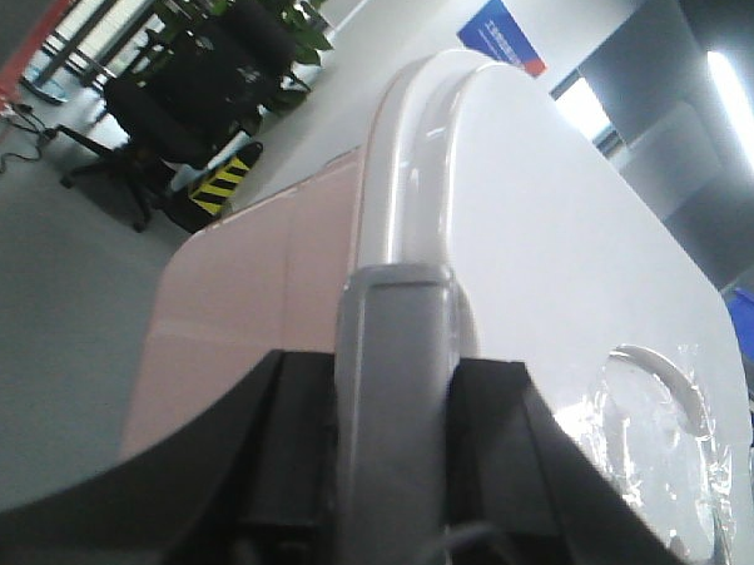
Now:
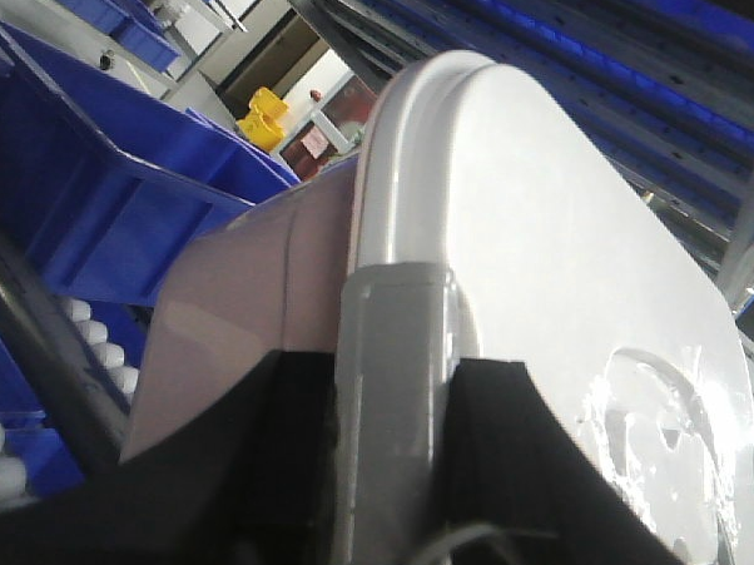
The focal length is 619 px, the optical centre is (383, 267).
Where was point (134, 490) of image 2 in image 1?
on the gripper
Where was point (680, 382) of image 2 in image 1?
[678, 381]
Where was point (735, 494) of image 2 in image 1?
[731, 492]
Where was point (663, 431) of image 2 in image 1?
[660, 430]
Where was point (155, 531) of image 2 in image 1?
on the gripper
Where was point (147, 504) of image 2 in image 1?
on the gripper
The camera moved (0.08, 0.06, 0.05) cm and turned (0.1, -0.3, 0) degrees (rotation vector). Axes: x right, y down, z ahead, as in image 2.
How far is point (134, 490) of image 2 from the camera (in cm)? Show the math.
Match in image 1: it moves with the camera, so can't triangulate
Estimated depth ≈ 7.1 cm
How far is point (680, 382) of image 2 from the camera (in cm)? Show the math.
Match in image 1: (678, 381)
Lens distortion: small
With the camera's turn undone = (678, 381) rotated by (-0.1, 0.3, 0) degrees = (682, 382)
Parallax in x = 682 − 680 = 2 px, too small to triangulate
Estimated depth ≈ 25.9 cm
